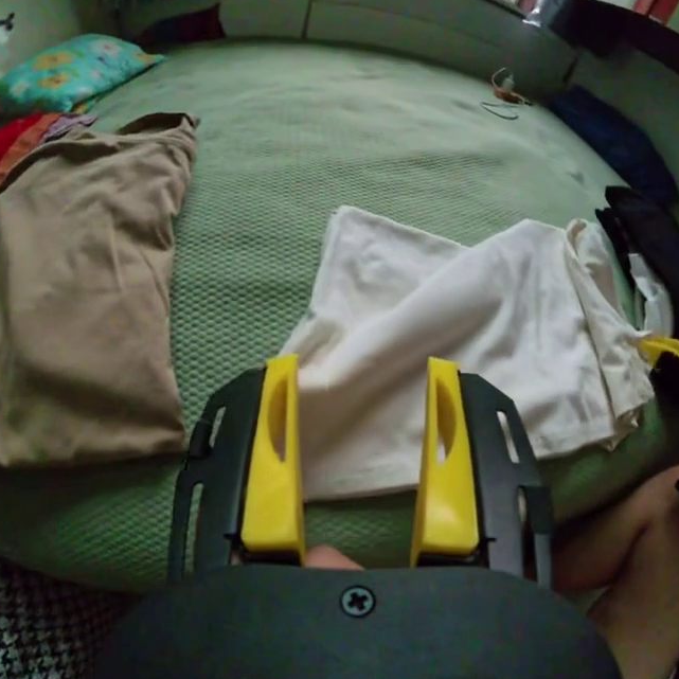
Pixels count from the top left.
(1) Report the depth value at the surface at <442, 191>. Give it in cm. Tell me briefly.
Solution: The estimated depth of the surface at <442, 191> from the camera is 37.7 centimeters.
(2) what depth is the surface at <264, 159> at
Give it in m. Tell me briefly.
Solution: In this image, the depth of the surface at <264, 159> is roughly 0.343 meters.
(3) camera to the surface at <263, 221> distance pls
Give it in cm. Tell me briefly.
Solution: Seen from the camera, the surface at <263, 221> lies at a depth of 29.0 centimeters.
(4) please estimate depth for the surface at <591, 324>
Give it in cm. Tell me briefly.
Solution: From where the picture was taken, the surface at <591, 324> is about 28.8 centimeters away.
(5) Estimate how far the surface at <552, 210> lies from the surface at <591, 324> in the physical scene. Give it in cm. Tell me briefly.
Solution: The distance from the surface at <591, 324> to the surface at <552, 210> is 24.6 centimeters.
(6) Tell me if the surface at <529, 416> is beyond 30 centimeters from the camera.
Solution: No
